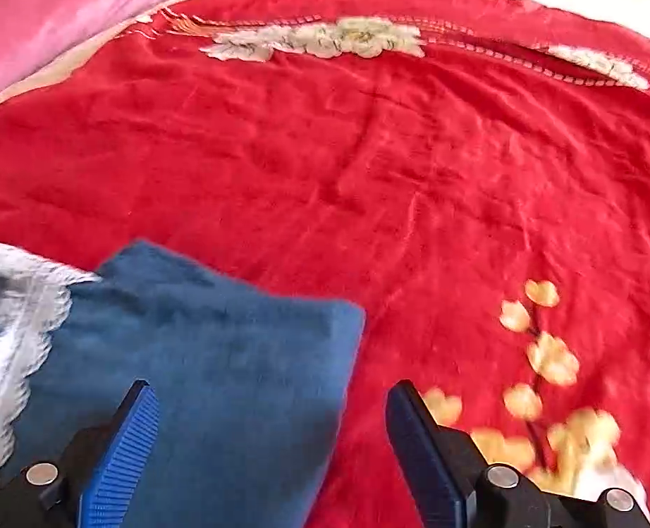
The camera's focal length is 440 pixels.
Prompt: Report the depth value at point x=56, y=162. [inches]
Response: 10.6 inches

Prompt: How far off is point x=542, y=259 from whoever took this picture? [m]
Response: 0.184 metres

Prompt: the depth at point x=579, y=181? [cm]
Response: 21.9 centimetres

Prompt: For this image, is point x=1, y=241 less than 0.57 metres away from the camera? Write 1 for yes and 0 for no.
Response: 1

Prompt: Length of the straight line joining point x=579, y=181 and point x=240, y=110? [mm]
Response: 217 millimetres

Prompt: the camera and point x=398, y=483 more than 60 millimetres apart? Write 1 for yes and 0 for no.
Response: 1

